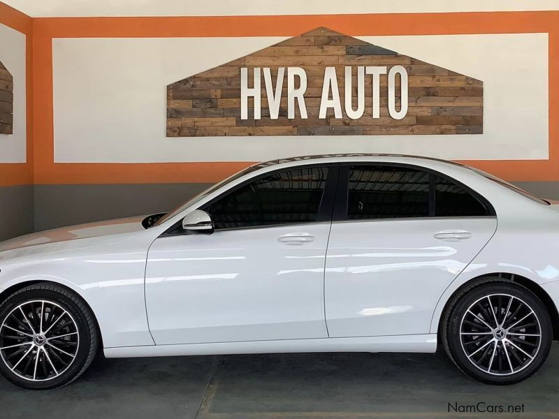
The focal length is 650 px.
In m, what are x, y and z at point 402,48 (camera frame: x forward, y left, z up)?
(7.77, -1.48, 1.94)

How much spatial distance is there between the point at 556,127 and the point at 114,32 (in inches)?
215

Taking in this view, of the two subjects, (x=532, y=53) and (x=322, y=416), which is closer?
(x=322, y=416)

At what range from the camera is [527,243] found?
13.8 ft

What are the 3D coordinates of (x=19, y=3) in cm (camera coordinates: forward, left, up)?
(793, 319, 254)

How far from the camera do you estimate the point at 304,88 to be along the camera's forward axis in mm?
7781

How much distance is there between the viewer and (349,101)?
7770 millimetres

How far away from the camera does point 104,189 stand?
7.98 meters

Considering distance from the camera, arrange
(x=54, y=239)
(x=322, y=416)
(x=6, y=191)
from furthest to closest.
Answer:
(x=6, y=191), (x=54, y=239), (x=322, y=416)

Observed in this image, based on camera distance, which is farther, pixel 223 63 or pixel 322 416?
pixel 223 63

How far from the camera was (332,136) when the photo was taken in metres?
7.80

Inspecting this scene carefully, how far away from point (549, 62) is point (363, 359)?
4.78m

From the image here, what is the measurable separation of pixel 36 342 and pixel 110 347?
49cm

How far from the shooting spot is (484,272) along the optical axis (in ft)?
13.8

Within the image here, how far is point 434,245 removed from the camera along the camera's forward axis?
166 inches

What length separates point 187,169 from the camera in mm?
7906

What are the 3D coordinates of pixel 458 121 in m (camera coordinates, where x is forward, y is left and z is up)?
(7.76, -2.16, 1.05)

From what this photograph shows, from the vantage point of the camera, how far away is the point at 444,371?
461 cm

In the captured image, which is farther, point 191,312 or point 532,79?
point 532,79

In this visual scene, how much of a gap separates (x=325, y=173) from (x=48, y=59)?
5.04 m

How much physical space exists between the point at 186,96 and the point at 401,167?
4123mm

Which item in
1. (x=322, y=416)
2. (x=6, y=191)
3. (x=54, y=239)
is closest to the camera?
(x=322, y=416)

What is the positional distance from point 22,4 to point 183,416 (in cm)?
612
